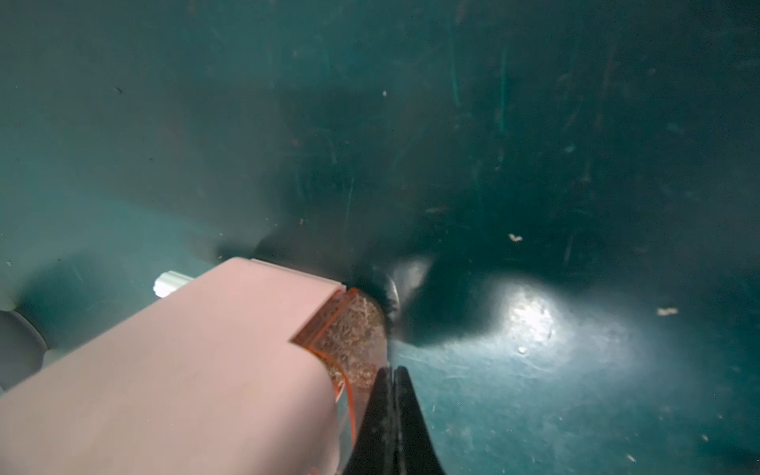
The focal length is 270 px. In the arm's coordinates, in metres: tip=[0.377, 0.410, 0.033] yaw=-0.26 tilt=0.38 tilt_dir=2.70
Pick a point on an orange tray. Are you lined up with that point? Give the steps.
Orange tray: pixel (350, 328)
Where the gripper would land: (397, 354)
Gap right in the picture ≈ -0.012 m
Gap up in the picture ≈ 0.021 m
Picture right, in the arm's axes = (cos(yaw), sin(yaw)) = (cos(-0.26), sin(-0.26)) = (0.966, -0.257)
Picture up, in the arm's axes = (-sin(yaw), cos(yaw)) = (0.257, 0.966)
Move = gap right × picture right + gap up × picture up = -0.012 × (0.966, -0.257) + 0.021 × (0.257, 0.966) = (-0.006, 0.023) m
Goal = tip + move = (0.377, 0.410) + (-0.006, 0.023) = (0.371, 0.433) m
Distance to move = √((-0.006)² + 0.023²) = 0.024 m
Lined up (within 0.02 m)? 0.024 ≥ 0.02, so no
